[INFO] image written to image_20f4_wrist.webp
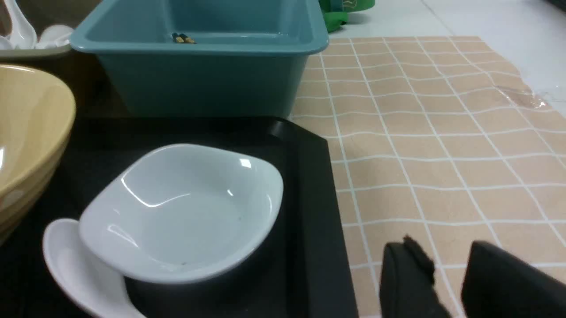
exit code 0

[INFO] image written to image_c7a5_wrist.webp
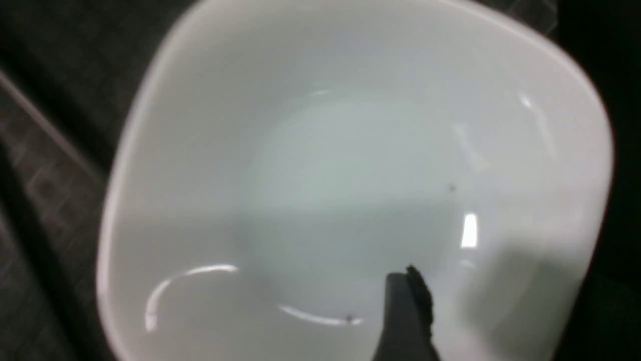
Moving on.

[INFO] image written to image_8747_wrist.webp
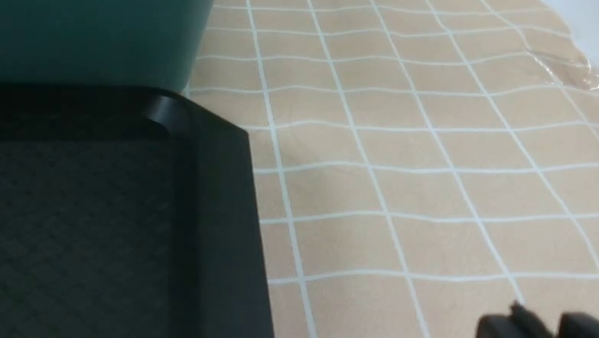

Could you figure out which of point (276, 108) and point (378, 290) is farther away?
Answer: point (276, 108)
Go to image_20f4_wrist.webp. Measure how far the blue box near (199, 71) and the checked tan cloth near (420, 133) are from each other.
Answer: 213 millimeters
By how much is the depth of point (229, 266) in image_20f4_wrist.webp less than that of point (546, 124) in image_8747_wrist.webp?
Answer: 166 millimeters
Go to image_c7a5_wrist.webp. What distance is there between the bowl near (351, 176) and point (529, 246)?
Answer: 58 millimeters
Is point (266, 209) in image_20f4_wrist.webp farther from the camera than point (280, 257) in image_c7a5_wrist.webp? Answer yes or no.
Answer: yes
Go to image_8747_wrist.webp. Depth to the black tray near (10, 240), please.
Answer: 301 millimeters
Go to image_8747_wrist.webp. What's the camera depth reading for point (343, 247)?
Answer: 314 millimeters
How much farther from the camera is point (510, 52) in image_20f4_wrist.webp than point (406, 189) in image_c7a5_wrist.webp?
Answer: 369 millimeters
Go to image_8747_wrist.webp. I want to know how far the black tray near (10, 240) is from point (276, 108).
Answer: 165 millimeters
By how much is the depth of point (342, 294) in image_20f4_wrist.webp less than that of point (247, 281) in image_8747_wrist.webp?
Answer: 35 millimeters
